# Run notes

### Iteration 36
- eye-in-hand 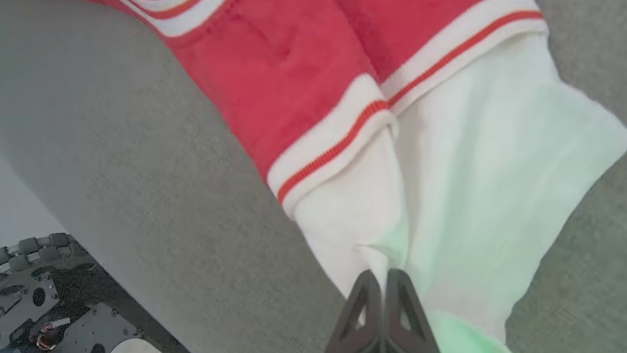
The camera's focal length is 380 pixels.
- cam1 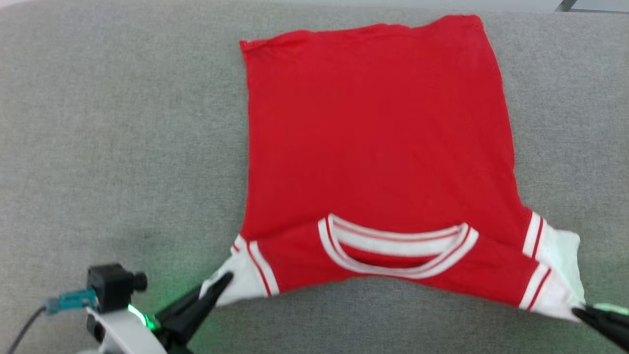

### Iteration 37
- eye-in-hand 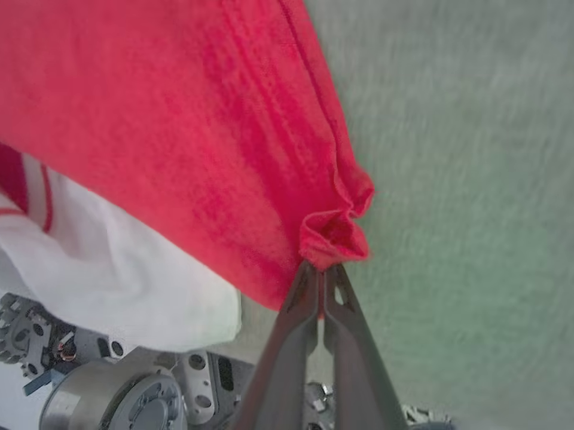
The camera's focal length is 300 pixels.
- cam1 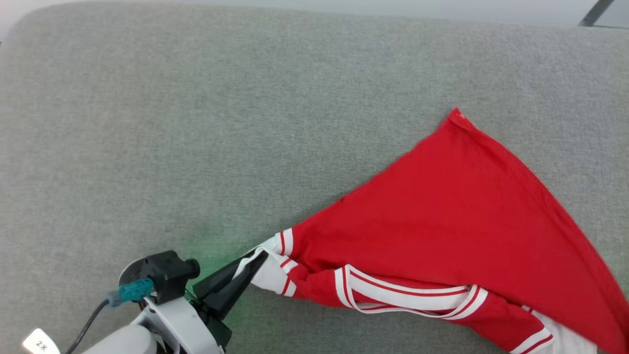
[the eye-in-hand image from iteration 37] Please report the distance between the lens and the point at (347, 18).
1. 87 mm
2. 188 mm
1. 87 mm
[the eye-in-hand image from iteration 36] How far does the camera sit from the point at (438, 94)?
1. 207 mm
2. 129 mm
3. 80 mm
2. 129 mm
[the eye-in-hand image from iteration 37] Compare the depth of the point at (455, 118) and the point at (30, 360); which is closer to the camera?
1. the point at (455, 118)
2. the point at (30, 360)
1. the point at (455, 118)
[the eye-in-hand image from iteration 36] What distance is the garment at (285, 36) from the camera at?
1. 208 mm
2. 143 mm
2. 143 mm
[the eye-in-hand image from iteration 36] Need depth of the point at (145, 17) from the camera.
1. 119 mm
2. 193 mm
2. 193 mm
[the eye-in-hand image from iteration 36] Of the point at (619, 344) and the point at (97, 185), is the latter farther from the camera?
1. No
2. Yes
2. Yes
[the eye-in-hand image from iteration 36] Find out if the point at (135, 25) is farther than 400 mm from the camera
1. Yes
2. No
2. No
